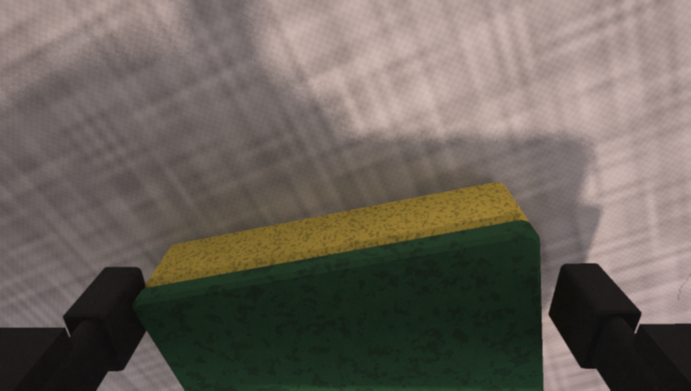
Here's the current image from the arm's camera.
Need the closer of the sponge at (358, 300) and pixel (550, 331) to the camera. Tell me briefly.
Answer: The sponge at (358, 300), by the look of it.
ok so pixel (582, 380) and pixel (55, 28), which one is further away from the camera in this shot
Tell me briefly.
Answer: Pixel (582, 380) is further away.
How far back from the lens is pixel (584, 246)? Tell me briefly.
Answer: Roughly 11.7 centimeters.
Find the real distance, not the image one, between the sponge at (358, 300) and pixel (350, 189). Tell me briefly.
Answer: It's about 3.0 centimeters.
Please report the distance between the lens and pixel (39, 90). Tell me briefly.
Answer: 10.0 centimeters or so.
